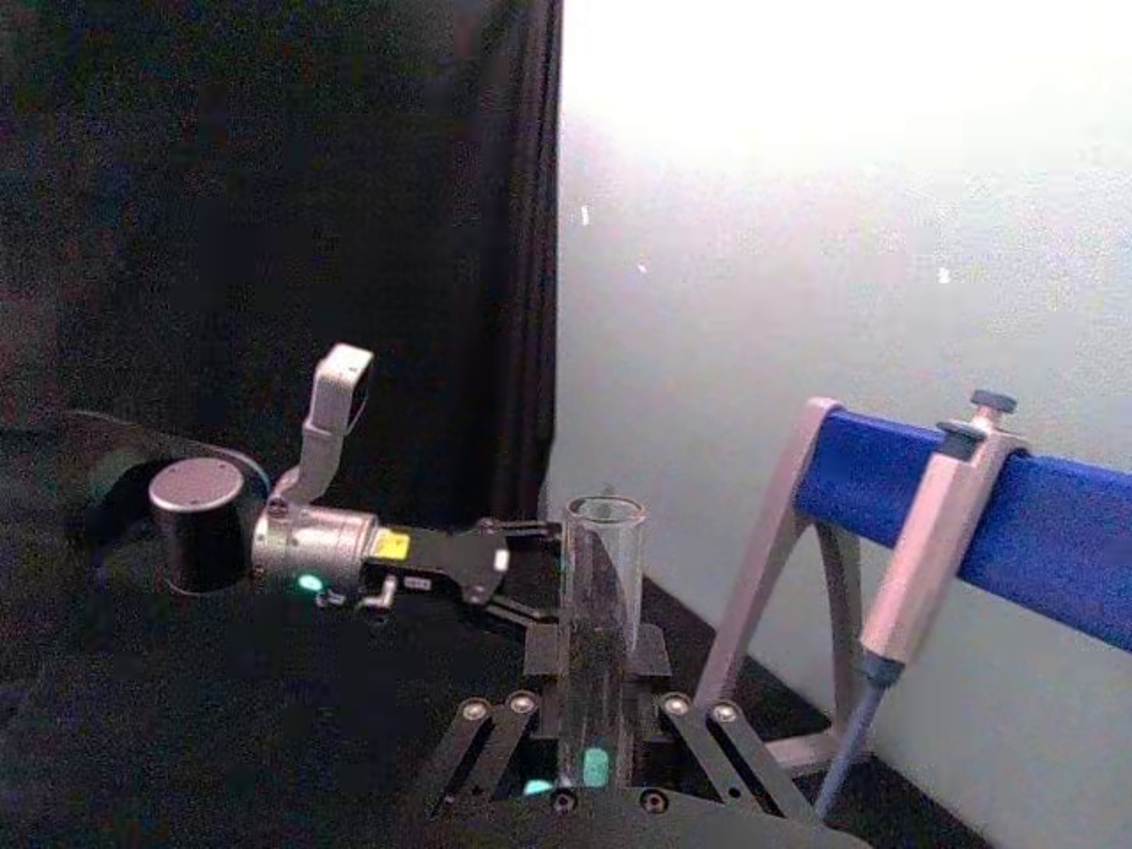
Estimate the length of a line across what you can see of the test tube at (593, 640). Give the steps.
Real size ≈ 1.5 cm
Endpoints: (560, 639), (636, 643)
Size in pixels = √((636 - 560)² + (643 - 639)²) = 76 px
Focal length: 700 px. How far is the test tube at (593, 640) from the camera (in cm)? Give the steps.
Distance from the camera = focal length × real size / size in pixels = 700 × 1.5 / 76 = 13.8 cm
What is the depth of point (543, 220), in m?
1.10
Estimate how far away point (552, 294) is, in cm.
110.6
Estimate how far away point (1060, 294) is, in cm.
41.3
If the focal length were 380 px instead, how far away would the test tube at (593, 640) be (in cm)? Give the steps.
Distance from the camera = focal length × real size / size in pixels = 380 × 1.5 / 76 = 7.5 cm
